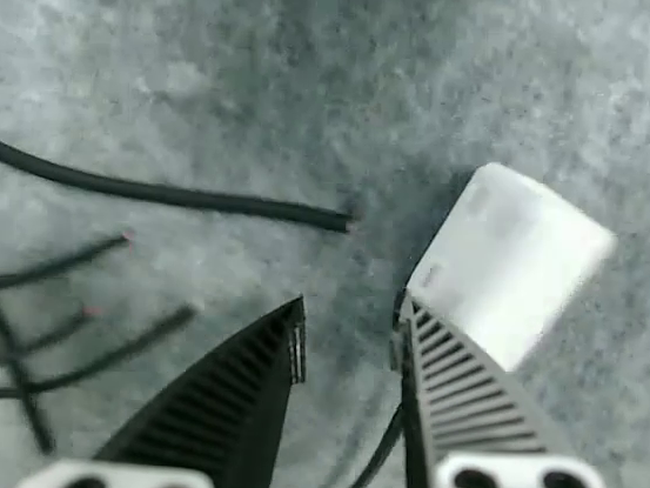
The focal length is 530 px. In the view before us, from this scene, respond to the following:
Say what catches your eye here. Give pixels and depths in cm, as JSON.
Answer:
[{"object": "white block", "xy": [507, 259], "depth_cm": 11.4}]

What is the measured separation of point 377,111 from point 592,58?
0.050 meters

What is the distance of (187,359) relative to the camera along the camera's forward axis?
0.530 feet

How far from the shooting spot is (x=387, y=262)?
14.3 centimetres

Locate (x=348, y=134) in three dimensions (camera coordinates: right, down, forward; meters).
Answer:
(0.006, -0.028, 0.135)

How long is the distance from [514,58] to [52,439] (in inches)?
7.15

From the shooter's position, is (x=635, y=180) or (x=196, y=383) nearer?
(x=196, y=383)

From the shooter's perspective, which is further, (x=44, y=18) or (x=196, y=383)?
(x=44, y=18)

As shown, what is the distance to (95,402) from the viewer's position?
0.562 ft

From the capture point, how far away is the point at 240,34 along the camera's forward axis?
132 mm

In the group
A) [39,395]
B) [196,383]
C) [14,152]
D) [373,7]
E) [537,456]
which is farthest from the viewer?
[39,395]

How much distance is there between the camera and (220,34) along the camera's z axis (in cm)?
13.3

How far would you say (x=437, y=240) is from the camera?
0.444 feet

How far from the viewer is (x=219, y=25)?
0.132 meters

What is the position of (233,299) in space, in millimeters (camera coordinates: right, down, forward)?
(-26, 16, 153)

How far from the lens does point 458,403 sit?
0.297ft

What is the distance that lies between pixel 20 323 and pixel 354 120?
4.81 inches

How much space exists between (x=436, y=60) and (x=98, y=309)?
0.120 meters
